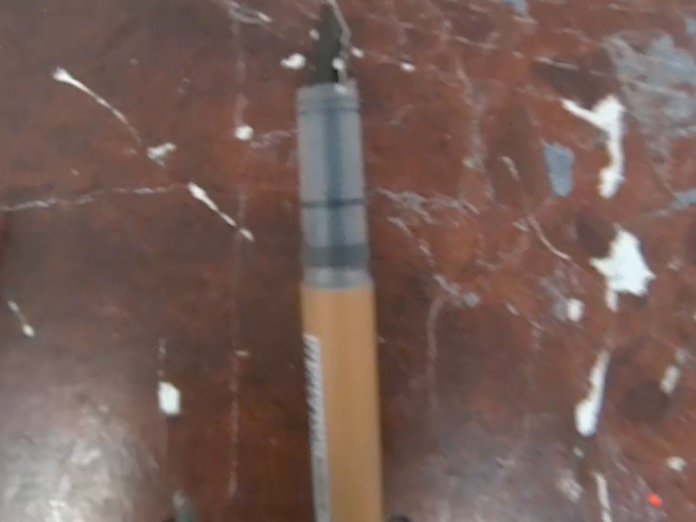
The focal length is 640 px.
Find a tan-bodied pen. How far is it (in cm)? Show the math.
Pixel: (334, 247)
Edges: (307, 380), (377, 376)
Apparent span = sqrt((377 - 307)^2 + (380 - 376)^2) = 70 px
Actual span: about 1.1 cm
Distance = focal length * actual span / apparent span = 640 * 1.1 / 70 = 10.1 cm
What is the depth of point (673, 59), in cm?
11.4
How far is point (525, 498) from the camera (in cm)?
11.3
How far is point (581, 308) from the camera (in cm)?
11.4
